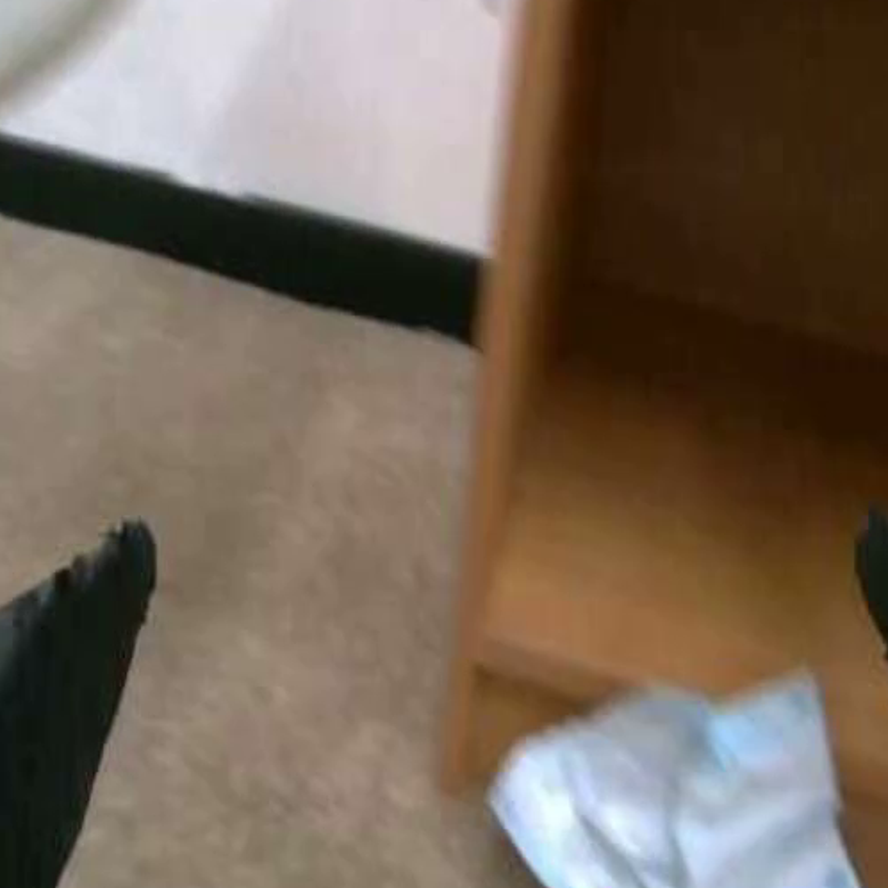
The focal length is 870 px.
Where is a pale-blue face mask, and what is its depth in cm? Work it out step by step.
Location: (682, 826)
Opposite edges: (527, 865), (841, 798)
Size in the image = √((841 − 527)² + (865 − 798)²) = 321 px
Real size ≈ 12.1 cm
Depth = focal length × real size ÷ size in the image = 870 × 12.1 ÷ 321 = 32.8 cm
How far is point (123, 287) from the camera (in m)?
0.647
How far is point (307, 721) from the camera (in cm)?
41.2
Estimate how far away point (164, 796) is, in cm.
37.7
